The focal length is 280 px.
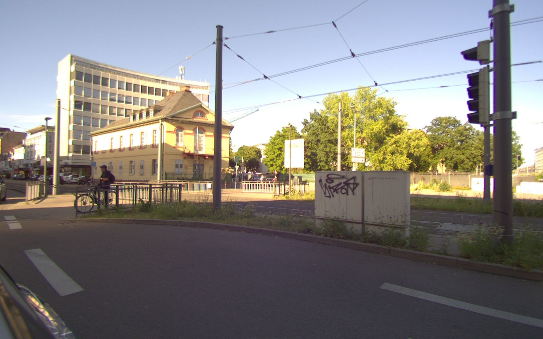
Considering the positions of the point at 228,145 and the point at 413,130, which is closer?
the point at 228,145

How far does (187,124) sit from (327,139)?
1483 inches

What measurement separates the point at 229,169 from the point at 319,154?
3037cm

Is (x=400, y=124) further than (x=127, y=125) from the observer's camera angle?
Yes

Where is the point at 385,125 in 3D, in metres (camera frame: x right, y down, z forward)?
(25.35, -8.97, 60.52)

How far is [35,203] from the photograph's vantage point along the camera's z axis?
37.4ft

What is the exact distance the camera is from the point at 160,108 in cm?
4238

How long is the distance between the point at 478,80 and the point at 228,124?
38.3m

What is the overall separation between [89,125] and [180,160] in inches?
1568

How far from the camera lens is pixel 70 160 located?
60.9m

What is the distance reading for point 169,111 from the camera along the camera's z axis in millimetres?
39013

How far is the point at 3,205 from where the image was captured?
10939 mm

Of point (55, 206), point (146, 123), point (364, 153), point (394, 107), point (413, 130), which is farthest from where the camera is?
point (394, 107)

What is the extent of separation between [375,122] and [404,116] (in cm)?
681

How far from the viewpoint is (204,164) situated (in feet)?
133

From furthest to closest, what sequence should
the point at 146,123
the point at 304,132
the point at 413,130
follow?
the point at 304,132 > the point at 413,130 > the point at 146,123

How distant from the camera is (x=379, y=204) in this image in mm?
5710

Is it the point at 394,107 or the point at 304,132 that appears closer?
the point at 394,107

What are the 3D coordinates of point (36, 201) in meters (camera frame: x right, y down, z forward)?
(-10.03, 1.40, 12.26)

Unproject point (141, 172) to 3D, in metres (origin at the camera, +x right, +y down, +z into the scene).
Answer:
(-18.39, 0.53, 41.16)

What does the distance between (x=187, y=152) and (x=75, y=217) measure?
101 feet

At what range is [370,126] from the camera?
56.8 metres

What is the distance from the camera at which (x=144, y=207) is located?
1007 centimetres
